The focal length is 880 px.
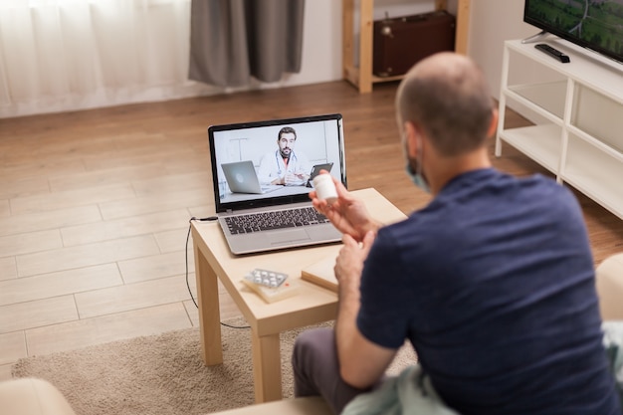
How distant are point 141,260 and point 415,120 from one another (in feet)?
6.44

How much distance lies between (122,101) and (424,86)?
3.64m

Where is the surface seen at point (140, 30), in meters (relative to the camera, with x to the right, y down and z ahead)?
(-0.91, -0.94, 4.67)

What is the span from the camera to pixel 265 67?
15.8ft

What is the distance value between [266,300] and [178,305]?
3.49 ft

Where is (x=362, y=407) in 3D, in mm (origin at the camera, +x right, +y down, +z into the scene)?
(90, 351, 1540)

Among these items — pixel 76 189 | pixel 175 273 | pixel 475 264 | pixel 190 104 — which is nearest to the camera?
pixel 475 264

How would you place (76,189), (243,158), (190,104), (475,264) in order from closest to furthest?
1. (475,264)
2. (243,158)
3. (76,189)
4. (190,104)

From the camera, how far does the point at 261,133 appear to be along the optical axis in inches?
90.4

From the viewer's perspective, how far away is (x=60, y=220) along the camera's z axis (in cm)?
353

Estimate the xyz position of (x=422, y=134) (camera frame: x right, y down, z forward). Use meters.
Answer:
(0.18, -0.12, 1.45)

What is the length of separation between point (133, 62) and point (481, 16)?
191 centimetres

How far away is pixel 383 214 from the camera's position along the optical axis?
7.54 feet

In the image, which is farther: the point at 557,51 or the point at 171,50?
the point at 171,50

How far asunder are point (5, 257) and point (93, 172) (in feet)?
2.67

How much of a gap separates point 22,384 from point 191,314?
1063 millimetres

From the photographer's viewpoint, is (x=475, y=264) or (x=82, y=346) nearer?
(x=475, y=264)

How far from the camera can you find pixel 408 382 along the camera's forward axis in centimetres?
153

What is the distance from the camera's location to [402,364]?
8.50 ft

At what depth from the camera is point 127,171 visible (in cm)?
396

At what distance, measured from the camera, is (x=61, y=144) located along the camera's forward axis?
14.0 ft

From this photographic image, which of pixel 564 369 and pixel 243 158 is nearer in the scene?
pixel 564 369

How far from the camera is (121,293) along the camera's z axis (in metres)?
3.00
